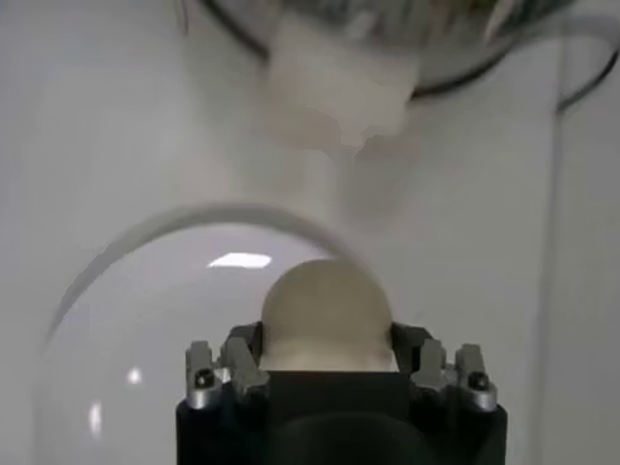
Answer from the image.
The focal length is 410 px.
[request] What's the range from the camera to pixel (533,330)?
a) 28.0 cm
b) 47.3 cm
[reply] b
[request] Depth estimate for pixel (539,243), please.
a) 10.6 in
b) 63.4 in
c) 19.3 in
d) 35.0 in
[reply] c
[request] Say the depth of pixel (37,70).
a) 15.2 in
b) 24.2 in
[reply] a
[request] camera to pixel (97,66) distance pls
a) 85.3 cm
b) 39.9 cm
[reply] b
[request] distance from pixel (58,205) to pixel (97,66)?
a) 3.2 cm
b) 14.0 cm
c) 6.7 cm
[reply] b
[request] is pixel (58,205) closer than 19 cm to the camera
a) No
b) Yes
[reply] a
